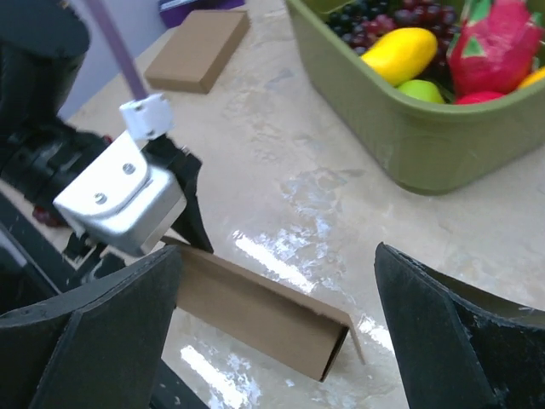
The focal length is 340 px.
**What's the depth to the surface at (260, 136) (cm)? A rough figure will do. Reply in plain English.**
Roughly 52 centimeters from the viewpoint.

**How far does the camera sit from the surface at (278, 171) (cm)? A rough figure will do. Reply in plain English.**
I'd estimate 48 centimeters.

**Could you check if the surface at (323, 262) is closer to the camera than 20 centimeters? Yes or no?**
no

**Which of the surface at (410, 381) and the surface at (180, 200) is at the front, depth-wise? Reply in plain English.**
Pretty sure it's the surface at (410, 381).

**From the camera, how far is the surface at (349, 349) (cm)? A rough figure will do. Reply in plain English.**
Around 35 centimeters.

**Would the surface at (424, 368) be more than 6 centimeters from the camera in this shot? Yes or no?**
yes

**Distance between the surface at (278, 171) and the surface at (260, 136) please
[cm] A rough figure will do. Reply in plain English.**
Best guess: 8 centimeters.

